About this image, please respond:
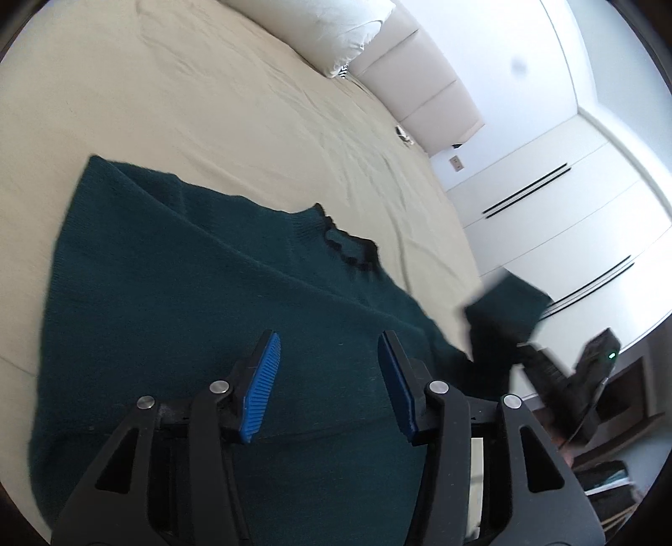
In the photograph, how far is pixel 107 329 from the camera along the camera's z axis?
0.08 meters

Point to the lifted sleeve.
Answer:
(504,306)

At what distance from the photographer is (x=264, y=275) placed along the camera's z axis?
169 millimetres

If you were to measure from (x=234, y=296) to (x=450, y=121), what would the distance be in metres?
1.97

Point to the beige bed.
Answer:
(209,105)

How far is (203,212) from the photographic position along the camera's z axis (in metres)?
0.15

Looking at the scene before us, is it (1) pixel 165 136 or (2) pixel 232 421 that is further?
(1) pixel 165 136

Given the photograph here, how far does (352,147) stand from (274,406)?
19.39 inches

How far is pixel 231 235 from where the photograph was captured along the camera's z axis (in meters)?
0.17

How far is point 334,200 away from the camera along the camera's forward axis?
31.4 cm

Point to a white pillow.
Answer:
(328, 33)

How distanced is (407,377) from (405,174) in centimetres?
78.7

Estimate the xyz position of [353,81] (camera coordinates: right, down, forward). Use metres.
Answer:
(0.123, -0.980, 1.074)

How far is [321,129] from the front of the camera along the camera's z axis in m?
0.41

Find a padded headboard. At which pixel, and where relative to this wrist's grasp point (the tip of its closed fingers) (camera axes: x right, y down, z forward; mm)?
(420, 92), offset (577, -1180, 1164)

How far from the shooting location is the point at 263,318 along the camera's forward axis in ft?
0.51

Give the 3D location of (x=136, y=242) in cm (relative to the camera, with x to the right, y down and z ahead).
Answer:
(-10.1, -1.6, 11.0)

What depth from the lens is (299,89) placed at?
0.44 meters

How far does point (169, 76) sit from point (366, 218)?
1.046 feet

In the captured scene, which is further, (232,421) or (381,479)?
(381,479)

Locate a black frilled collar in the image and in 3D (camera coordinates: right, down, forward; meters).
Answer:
(353, 251), at (0.025, -0.023, 0.272)

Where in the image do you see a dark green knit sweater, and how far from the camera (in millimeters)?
(189, 294), 124 millimeters

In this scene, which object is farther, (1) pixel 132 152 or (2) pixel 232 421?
(1) pixel 132 152
